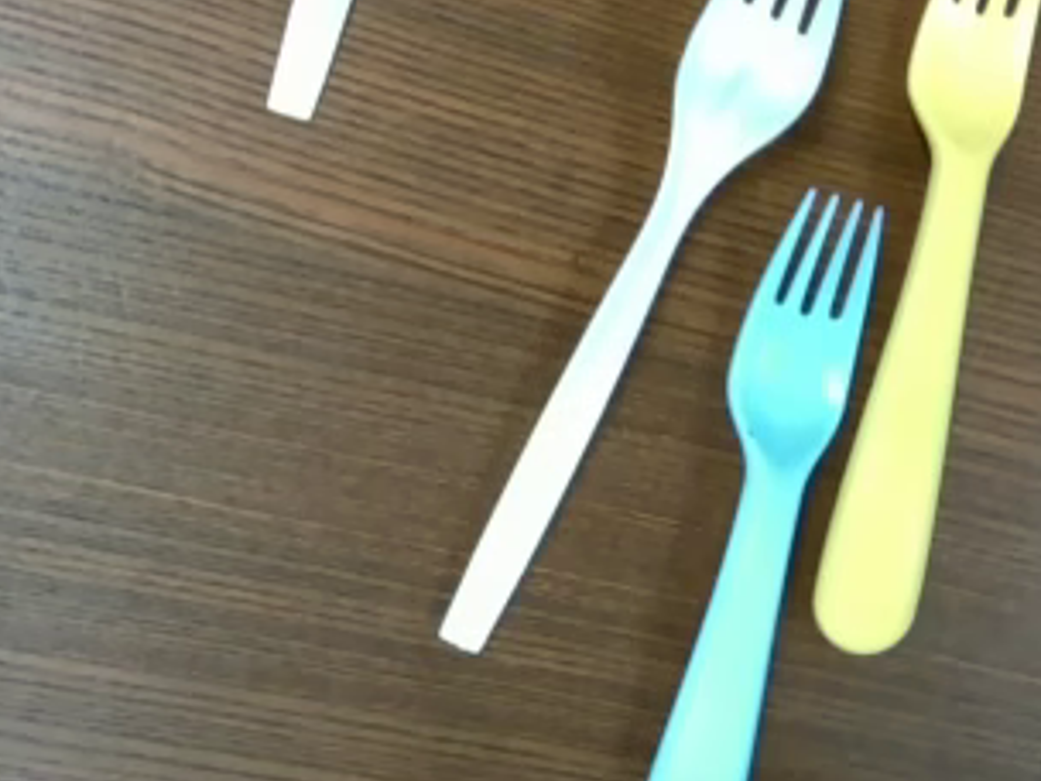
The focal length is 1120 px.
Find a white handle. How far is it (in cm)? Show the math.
Location: (577, 402)
Edges: (457, 645), (682, 195)
Apparent size = √((682 - 457)² + (645 - 195)²) = 503 px
Actual size ≈ 10.2 cm
Depth = focal length × actual size / apparent size = 1120 × 10.2 / 503 = 22.7 cm
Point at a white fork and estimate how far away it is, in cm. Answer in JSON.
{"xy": [761, 42], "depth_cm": 22.0}
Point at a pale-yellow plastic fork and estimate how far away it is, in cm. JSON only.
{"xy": [981, 18], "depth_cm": 23.3}
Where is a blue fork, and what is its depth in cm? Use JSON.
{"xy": [789, 378], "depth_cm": 22.8}
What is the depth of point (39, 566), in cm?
21.4
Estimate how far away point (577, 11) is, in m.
0.229
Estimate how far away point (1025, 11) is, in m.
0.234
